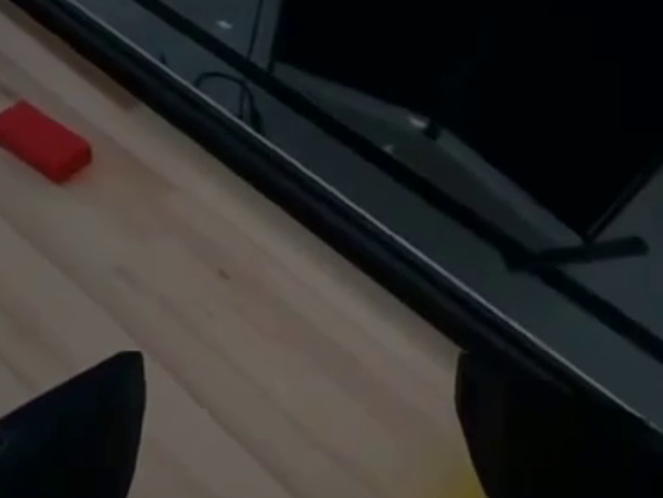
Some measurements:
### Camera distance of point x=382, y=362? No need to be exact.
It's about 33 cm away.

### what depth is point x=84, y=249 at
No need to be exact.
32 cm.

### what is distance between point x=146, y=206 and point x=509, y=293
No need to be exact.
That's roughly 129 cm.

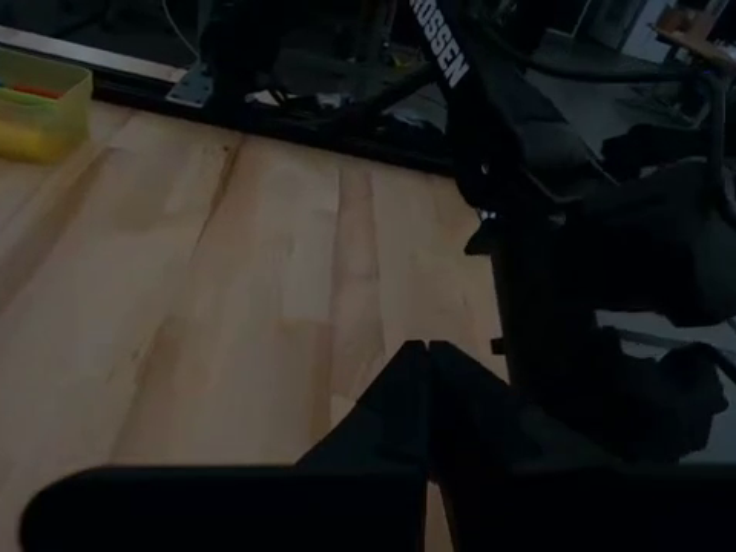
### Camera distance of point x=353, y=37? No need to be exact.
It's about 331 cm away.

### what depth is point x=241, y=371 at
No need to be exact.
39 cm.

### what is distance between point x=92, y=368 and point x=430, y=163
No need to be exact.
That's roughly 54 cm.

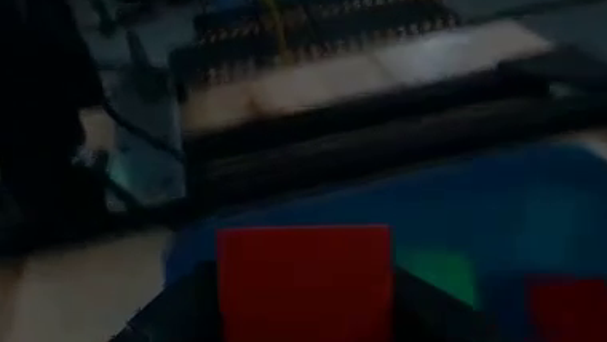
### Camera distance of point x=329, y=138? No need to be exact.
It's about 37 cm away.

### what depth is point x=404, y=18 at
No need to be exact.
264 cm.

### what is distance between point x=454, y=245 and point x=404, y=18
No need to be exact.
That's roughly 255 cm.

